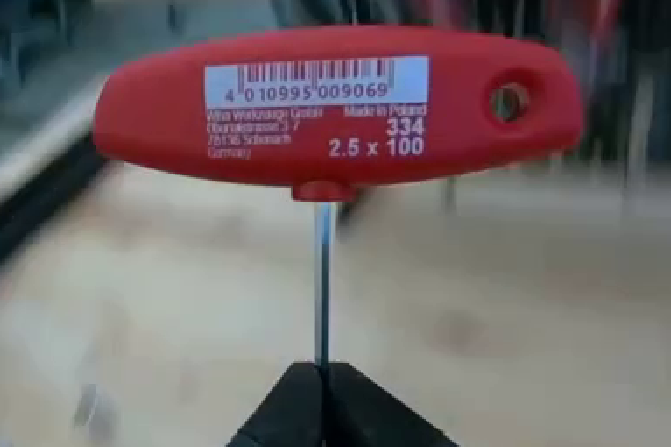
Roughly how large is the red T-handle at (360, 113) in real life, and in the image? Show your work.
True size: about 7.5 cm
Edges: (97, 113), (580, 113)
Size in pixels = 580 - 97 = 483 px
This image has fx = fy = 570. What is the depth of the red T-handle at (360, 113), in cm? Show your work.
Distance from the camera = focal length * true size / size in pixels = 570 * 7.5 / 483 = 8.9 cm
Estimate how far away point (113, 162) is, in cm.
62.2
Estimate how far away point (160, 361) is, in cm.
39.8
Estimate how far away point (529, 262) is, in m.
0.371
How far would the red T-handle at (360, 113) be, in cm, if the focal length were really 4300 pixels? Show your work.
Distance from the camera = focal length * true size / size in pixels = 4300 * 7.5 / 483 = 66.8 cm
